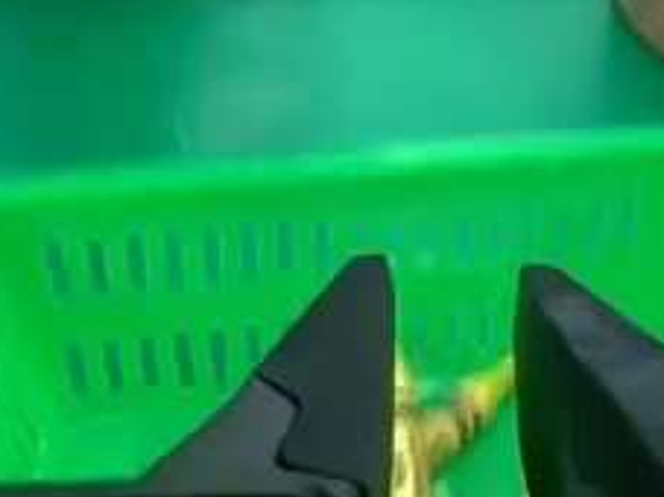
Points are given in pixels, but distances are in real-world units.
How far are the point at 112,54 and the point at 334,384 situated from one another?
24.0 centimetres

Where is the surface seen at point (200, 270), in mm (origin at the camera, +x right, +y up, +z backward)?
(-25, -4, -184)

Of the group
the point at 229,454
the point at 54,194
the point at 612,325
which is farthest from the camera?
the point at 54,194

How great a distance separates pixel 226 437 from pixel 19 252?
0.116 m

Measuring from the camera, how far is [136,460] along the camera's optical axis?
193mm

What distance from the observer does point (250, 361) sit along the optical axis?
200 mm

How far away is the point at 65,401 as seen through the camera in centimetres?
19.5

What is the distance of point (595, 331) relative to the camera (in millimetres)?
84

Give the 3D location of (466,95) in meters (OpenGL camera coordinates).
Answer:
(0.041, 0.047, -0.285)

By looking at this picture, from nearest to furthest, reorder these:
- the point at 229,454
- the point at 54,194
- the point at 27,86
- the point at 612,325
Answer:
the point at 229,454, the point at 612,325, the point at 54,194, the point at 27,86

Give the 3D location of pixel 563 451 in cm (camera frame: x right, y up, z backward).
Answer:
(2.0, -1.7, -8.2)

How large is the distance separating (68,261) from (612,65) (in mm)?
195

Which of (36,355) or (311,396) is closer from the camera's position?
(311,396)

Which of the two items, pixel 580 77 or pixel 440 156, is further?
pixel 580 77

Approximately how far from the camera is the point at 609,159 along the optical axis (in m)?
0.185

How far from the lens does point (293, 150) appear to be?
0.867 ft

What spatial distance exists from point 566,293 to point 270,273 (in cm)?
10.0

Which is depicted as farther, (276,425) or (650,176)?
(650,176)

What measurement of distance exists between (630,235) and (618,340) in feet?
0.399

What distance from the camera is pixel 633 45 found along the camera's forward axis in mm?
308

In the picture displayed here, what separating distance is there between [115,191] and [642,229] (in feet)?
0.350

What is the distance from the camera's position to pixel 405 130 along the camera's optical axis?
0.273 m

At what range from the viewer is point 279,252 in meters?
0.185
